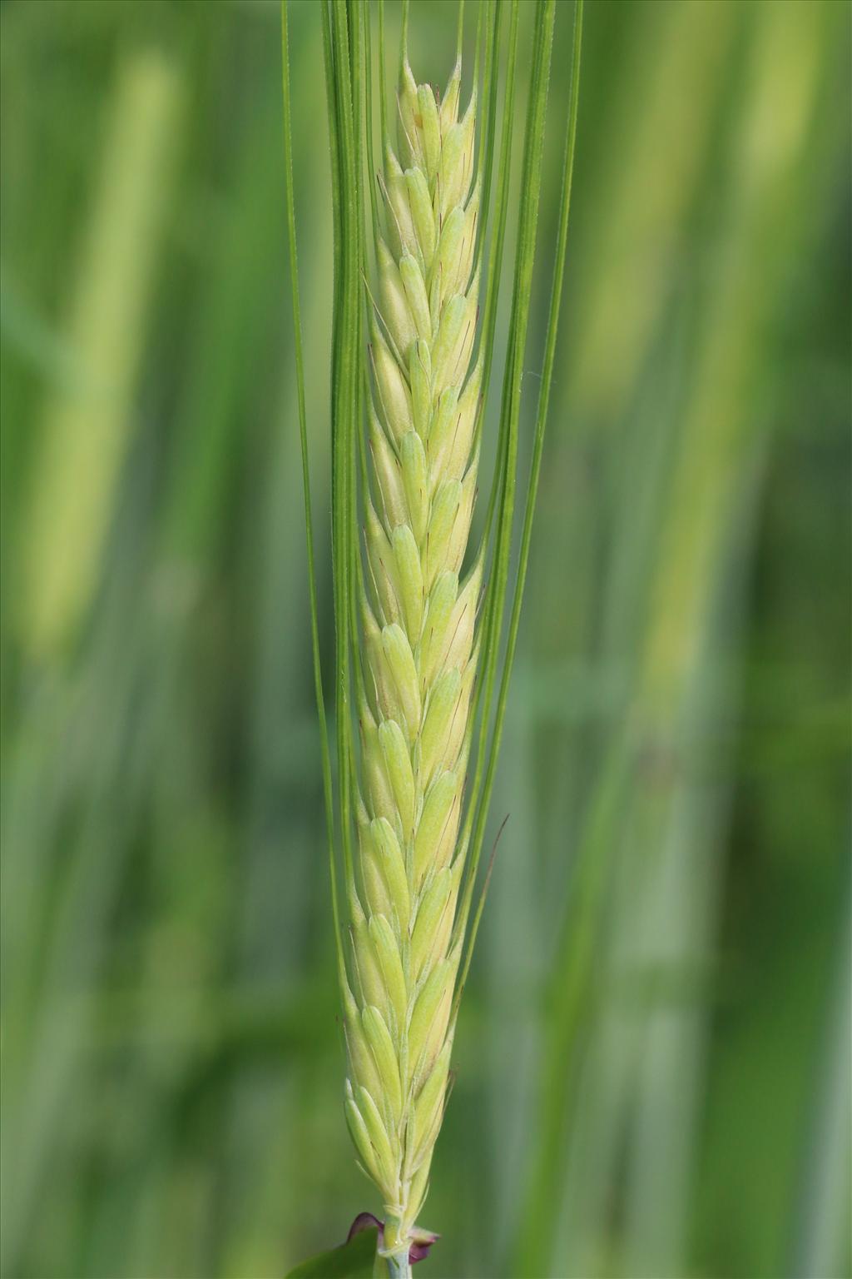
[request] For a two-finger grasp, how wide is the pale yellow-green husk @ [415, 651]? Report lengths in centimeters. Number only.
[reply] 0.8
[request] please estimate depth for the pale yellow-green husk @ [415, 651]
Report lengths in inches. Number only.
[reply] 6.0
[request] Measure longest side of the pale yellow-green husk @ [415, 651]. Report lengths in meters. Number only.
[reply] 0.093
